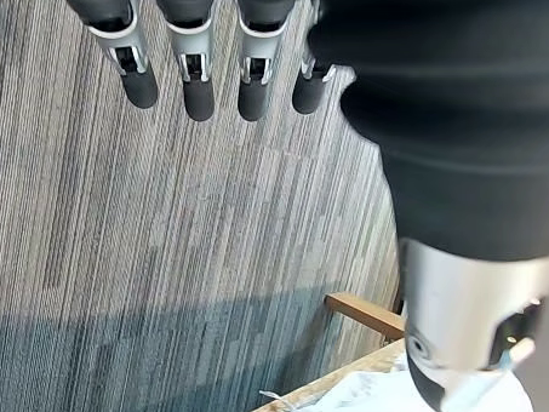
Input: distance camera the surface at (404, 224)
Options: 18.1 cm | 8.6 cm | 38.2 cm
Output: 8.6 cm
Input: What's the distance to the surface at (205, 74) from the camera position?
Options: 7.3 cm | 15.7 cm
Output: 15.7 cm
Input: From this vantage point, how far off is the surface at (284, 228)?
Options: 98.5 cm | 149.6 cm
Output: 98.5 cm
